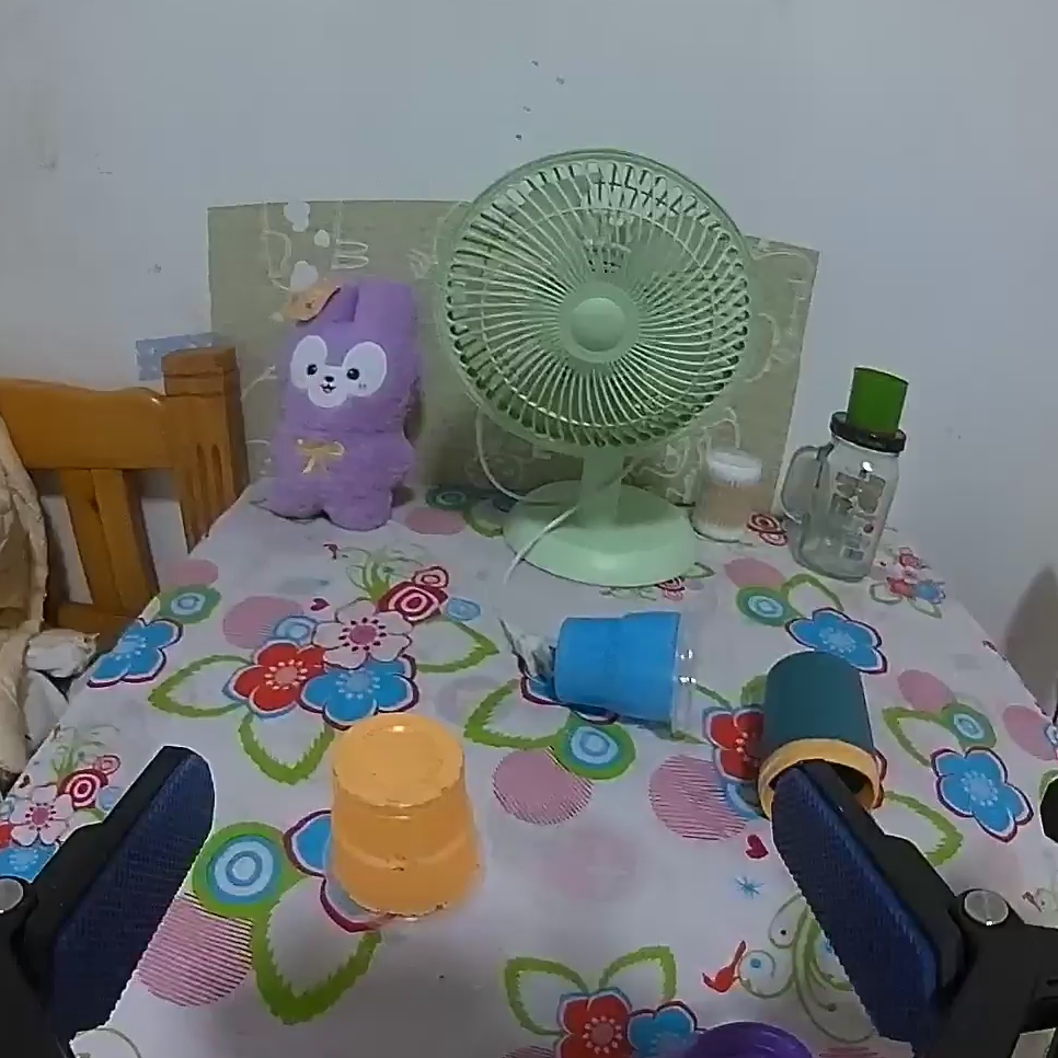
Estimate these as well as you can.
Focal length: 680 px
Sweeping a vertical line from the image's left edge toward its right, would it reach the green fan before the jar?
yes

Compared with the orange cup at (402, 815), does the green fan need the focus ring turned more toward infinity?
yes

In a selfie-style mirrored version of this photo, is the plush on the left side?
no

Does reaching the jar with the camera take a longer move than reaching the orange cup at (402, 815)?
yes

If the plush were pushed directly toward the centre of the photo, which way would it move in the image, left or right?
right

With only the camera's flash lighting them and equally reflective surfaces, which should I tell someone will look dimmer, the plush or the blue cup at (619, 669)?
the plush

